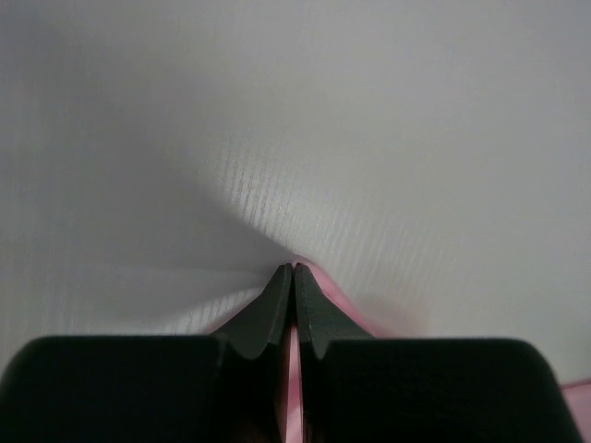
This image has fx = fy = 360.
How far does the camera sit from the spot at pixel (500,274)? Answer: ~0.210 metres
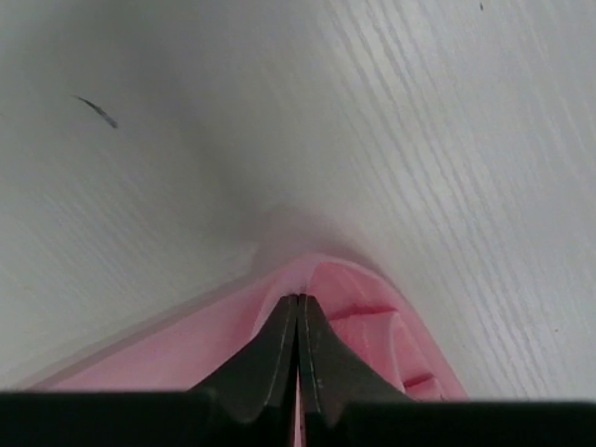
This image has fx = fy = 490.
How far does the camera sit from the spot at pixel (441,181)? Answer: ~0.165 metres
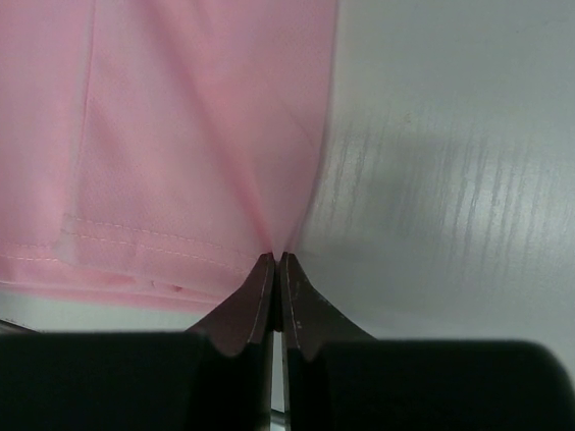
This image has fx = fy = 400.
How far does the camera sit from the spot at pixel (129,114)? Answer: ~0.166 metres
